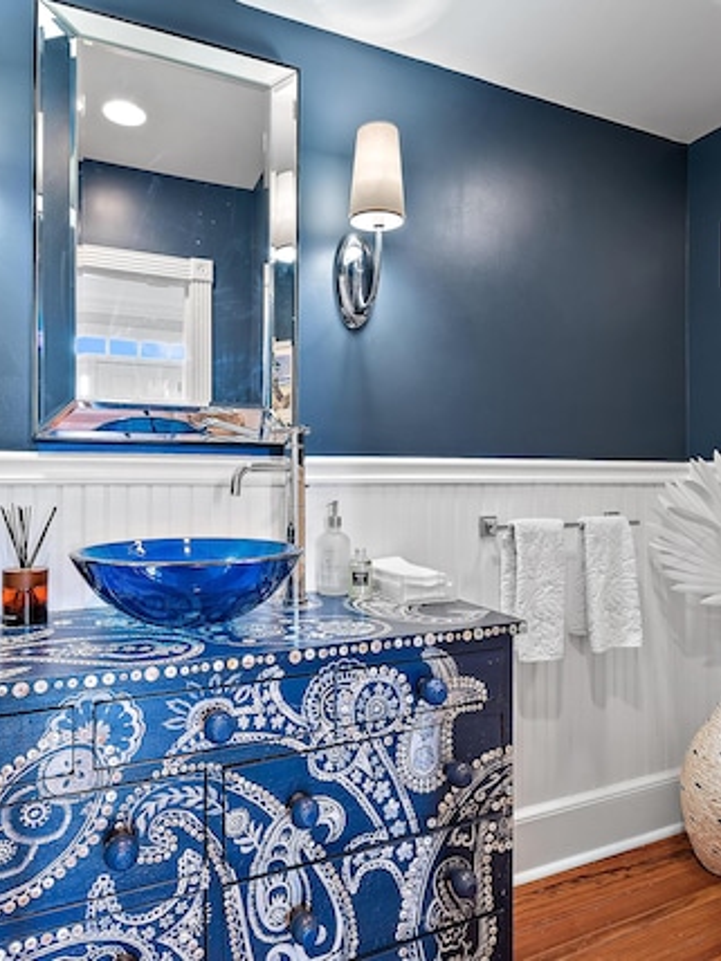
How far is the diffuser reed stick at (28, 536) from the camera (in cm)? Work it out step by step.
Endpoints: (21, 505), (21, 569)
True size ≈ 13.4 cm
Apparent size = 569 − 505 = 64 px
Focal length ≈ 720 px
Depth = focal length × true size ÷ apparent size = 720 × 13.4 ÷ 64 = 150.8 cm
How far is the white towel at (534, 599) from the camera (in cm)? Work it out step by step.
Endpoints: (536, 518), (533, 663)
True size ≈ 39.7 cm
Apparent size = √((536 − 533)² + (663 − 518)²) = 145 px
Depth = focal length × true size ÷ apparent size = 720 × 39.7 ÷ 145 = 197.1 cm
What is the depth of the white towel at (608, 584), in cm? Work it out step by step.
Endpoints: (604, 515), (617, 649)
True size ≈ 38.6 cm
Apparent size = √((617 − 604)² + (649 − 515)²) = 135 px
Depth = focal length × true size ÷ apparent size = 720 × 38.6 ÷ 135 = 205.9 cm
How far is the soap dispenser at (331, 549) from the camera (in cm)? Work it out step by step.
Endpoints: (333, 500), (335, 597)
True size ≈ 23.4 cm
Apparent size = √((335 − 333)² + (597 − 500)²) = 97 px
Depth = focal length × true size ÷ apparent size = 720 × 23.4 ÷ 97 = 173.7 cm
